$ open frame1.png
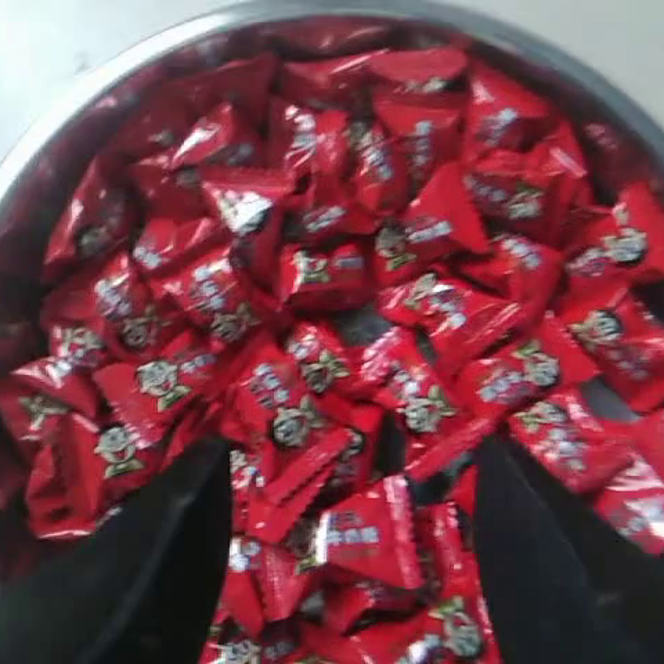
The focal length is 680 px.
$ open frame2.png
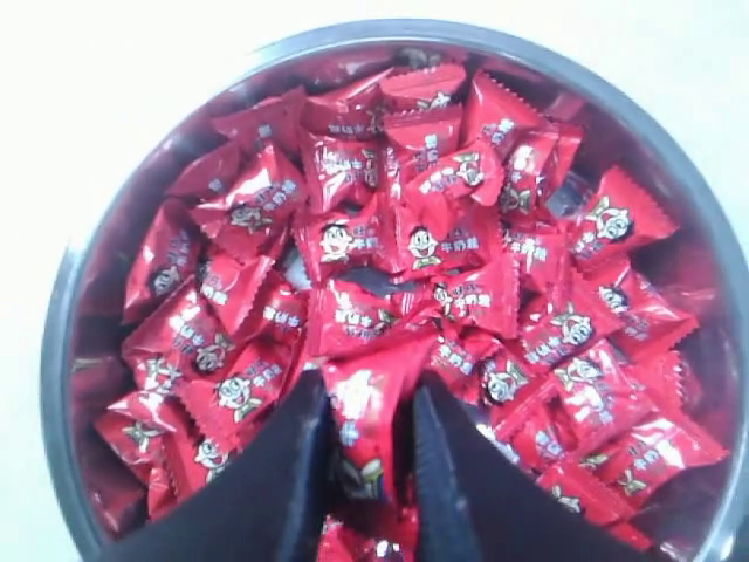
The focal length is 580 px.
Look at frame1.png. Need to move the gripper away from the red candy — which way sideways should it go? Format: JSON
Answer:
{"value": "left"}
